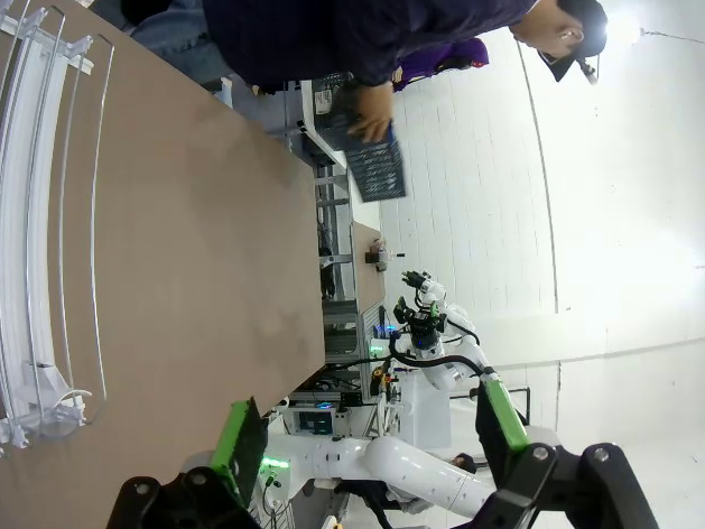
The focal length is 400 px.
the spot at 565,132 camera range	3.73 m
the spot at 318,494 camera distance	3.54 m
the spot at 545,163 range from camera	3.80 m
